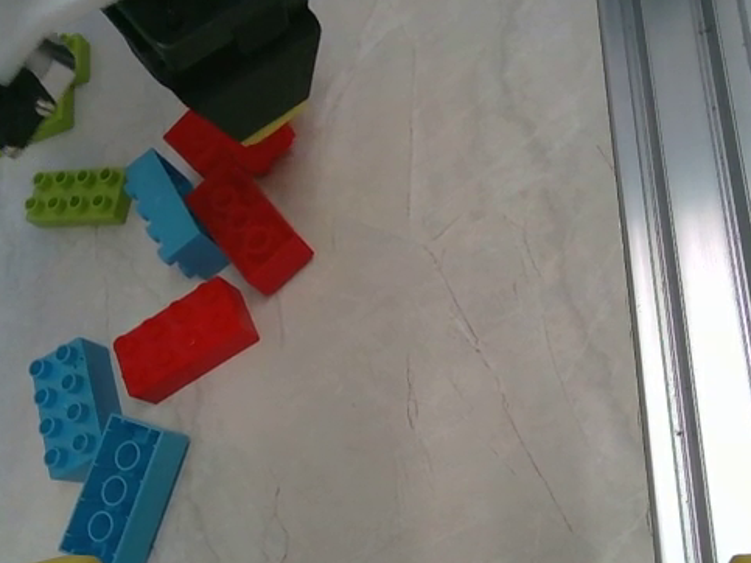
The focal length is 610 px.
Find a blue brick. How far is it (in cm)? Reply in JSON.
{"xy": [129, 484], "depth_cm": 26.8}
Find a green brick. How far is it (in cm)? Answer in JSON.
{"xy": [70, 196], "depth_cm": 34.5}
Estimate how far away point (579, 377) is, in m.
0.25
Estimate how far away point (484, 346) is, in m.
0.26
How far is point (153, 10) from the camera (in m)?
0.18
